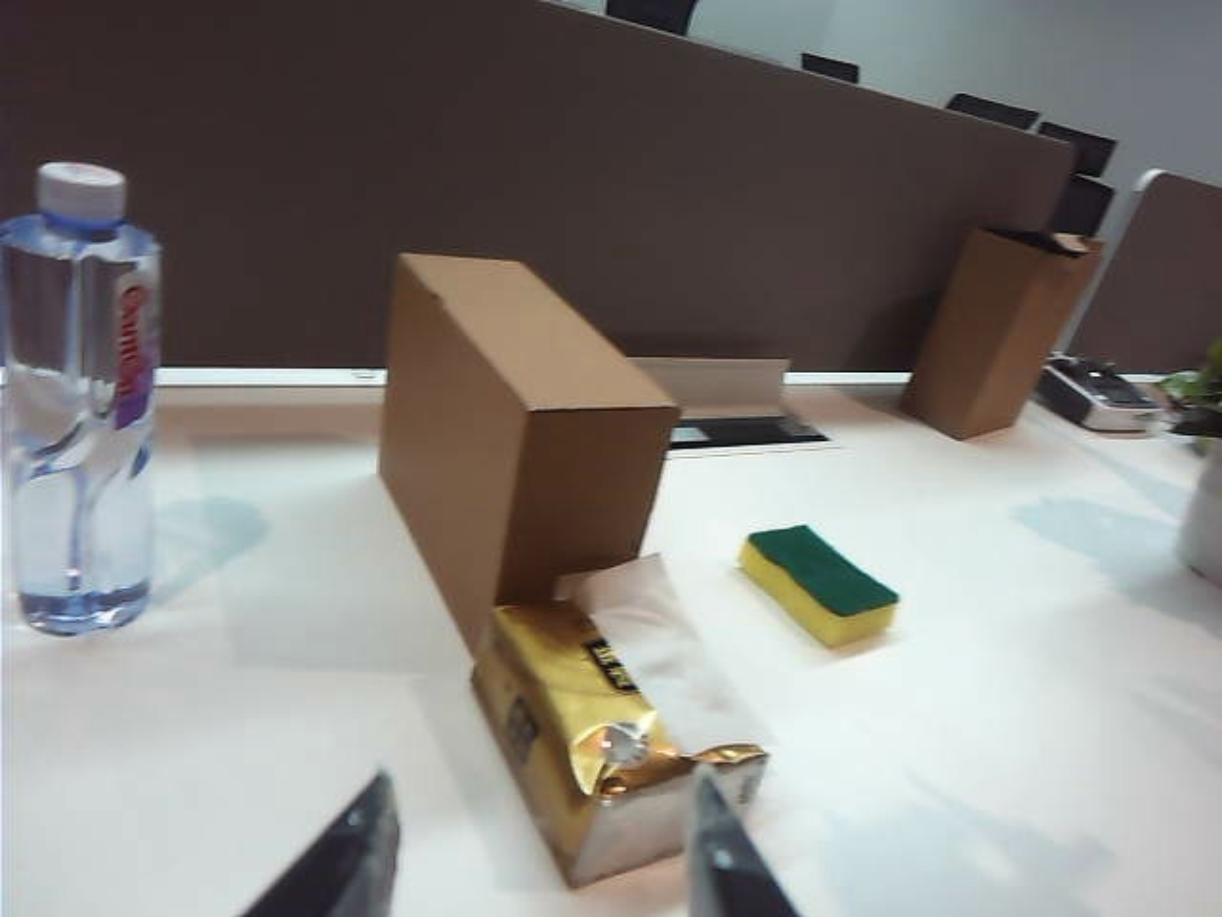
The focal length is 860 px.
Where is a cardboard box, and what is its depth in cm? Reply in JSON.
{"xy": [524, 430], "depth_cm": 42.6}
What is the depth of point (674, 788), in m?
0.396
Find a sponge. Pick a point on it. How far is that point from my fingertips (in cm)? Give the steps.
Where the fingertips would meet: at (542, 808), depth ≈ 9.5 cm
Sponge: at (842, 606), depth ≈ 60.9 cm
Ahead = object depth − fingertip depth = 60.9 − 9.5 = 51.4 cm
Right of the fingertips ≈ 16.0 cm
Down from the fingertips ≈ 6.4 cm
Total distance = √(ahead² + right² + down²) = √(51.4² + 16.0² + 6.4²) = 54.2 cm
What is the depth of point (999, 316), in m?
1.006
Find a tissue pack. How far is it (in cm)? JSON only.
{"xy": [604, 778], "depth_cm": 38.2}
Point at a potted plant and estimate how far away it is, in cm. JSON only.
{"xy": [1194, 390], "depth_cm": 84.0}
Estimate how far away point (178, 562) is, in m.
0.523
